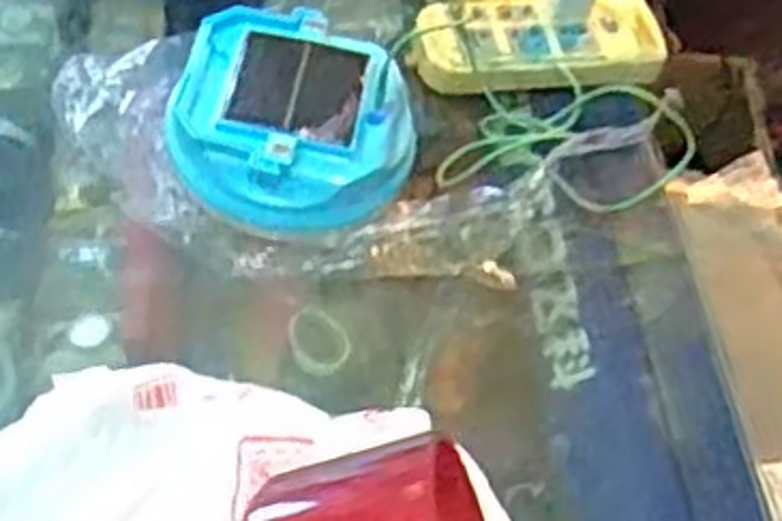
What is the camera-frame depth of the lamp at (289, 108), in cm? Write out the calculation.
Edges: (163, 125), (416, 125)
True size parallel to the image plane ≈ 18.2 cm
Size in pixels = 416 - 163 = 253 px
Focal length ≈ 1220 px
Depth = focal length · true size / size in pixels = 1220 · 18.2 / 253 = 87.8 cm
